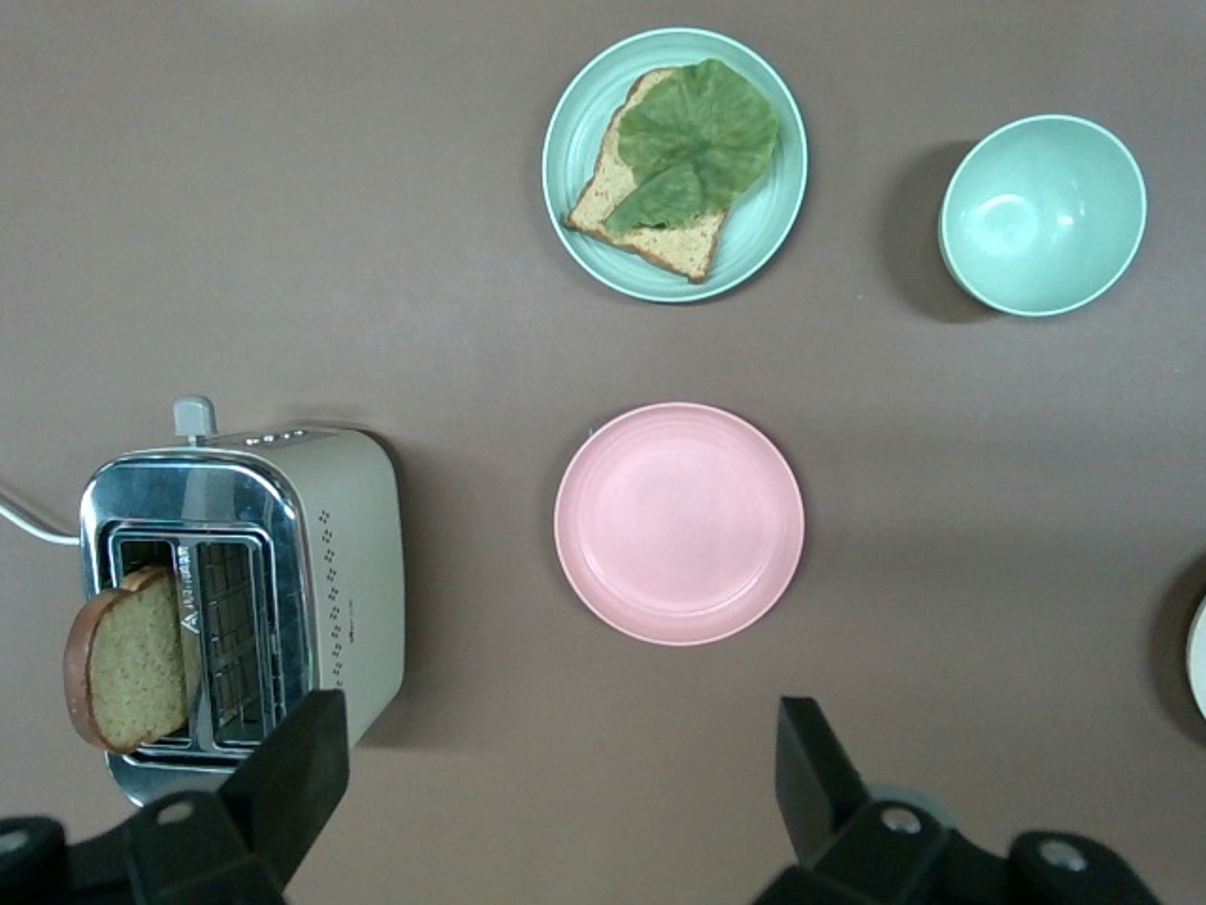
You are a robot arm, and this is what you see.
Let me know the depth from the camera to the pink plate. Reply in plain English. 60.5 cm, roughly.
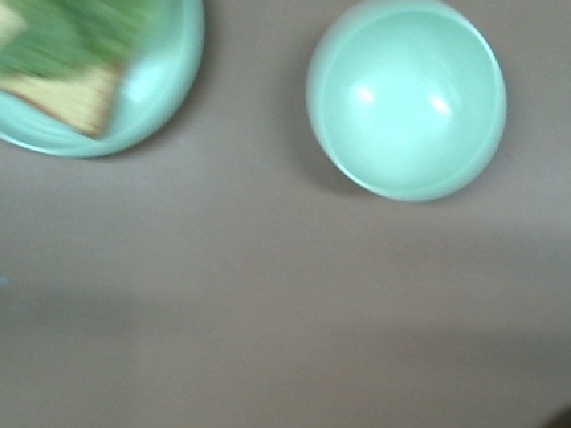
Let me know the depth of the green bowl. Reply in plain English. 40.0 cm, roughly.
